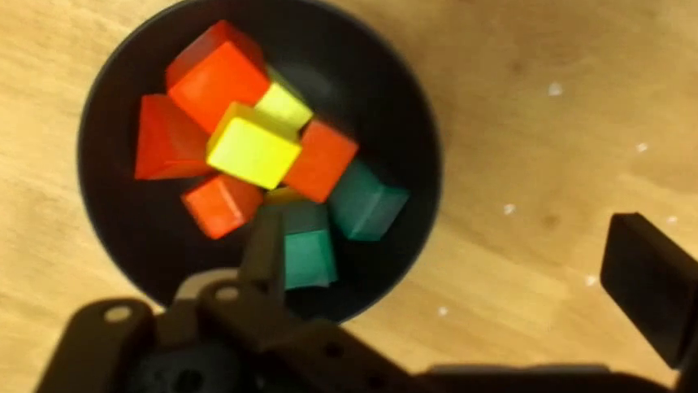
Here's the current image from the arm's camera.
From the lens, the spot at pixel (474, 244) is about thirty-six centimetres away.
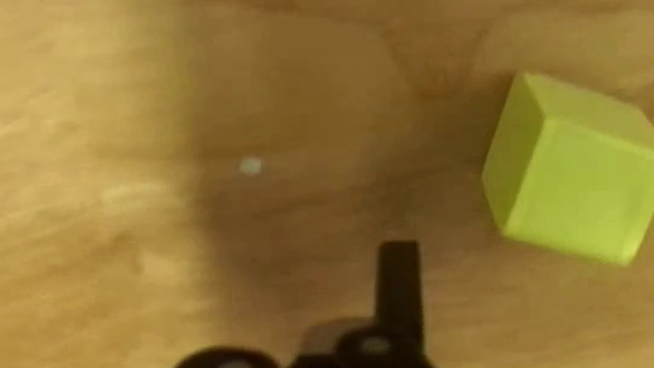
From the lens, the spot at pixel (618, 155) is about eighteen centimetres away.
